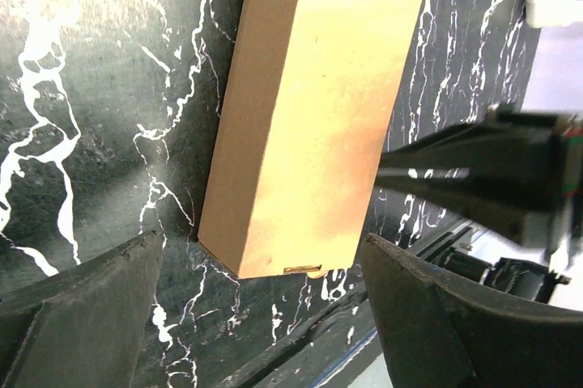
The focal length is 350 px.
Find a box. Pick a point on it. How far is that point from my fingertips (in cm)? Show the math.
Where the fingertips would meet: at (260, 239), depth: about 14.9 cm
Box: at (321, 48), depth: about 16.9 cm
Forward = object depth - fingertip depth = 16.9 - 14.9 = 2.0 cm
Right of the fingertips: about 2.9 cm
Down from the fingertips: about -9.0 cm
Straight-line distance = sqrt(forward^2 + right^2 + down^2) = sqrt(2.0^2 + 2.9^2 + (-9.0)^2) = 9.7 cm
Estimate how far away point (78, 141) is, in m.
0.16
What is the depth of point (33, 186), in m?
0.15
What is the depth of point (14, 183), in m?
0.15
